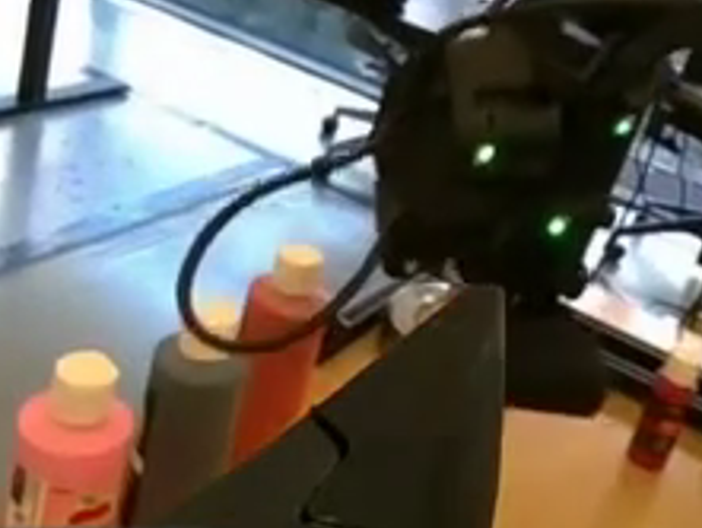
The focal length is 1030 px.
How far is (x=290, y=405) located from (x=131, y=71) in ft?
10.550

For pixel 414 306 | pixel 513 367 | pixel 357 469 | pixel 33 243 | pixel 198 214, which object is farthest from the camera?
pixel 198 214

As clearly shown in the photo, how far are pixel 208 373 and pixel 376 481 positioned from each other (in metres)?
0.495

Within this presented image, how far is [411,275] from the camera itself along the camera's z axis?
50.7 centimetres

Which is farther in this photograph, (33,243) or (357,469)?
(33,243)

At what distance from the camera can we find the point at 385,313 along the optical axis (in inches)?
35.64

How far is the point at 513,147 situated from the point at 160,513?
0.953 feet

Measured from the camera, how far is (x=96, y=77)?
357.2 cm

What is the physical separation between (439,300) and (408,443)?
0.821 metres

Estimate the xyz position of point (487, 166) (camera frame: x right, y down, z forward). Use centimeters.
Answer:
(5.8, -4.1, 43.2)

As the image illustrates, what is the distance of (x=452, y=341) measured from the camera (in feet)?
0.301

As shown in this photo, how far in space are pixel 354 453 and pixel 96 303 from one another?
240.6cm

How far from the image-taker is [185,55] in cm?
397.0

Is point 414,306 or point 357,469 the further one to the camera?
point 414,306

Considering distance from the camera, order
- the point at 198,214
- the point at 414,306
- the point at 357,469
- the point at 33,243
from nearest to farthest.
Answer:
the point at 357,469 < the point at 414,306 < the point at 33,243 < the point at 198,214

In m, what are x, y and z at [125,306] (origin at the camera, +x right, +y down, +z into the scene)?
(-0.488, 0.088, 2.424)

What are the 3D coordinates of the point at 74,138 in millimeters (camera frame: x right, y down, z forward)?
(-788, -373, 3139)

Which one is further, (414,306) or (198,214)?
(198,214)

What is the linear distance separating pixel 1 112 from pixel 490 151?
9.685 feet

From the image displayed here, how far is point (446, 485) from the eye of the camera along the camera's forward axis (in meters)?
0.072

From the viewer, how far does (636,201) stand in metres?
3.432

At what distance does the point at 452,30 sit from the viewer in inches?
17.32

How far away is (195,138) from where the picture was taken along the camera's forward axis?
10.966ft
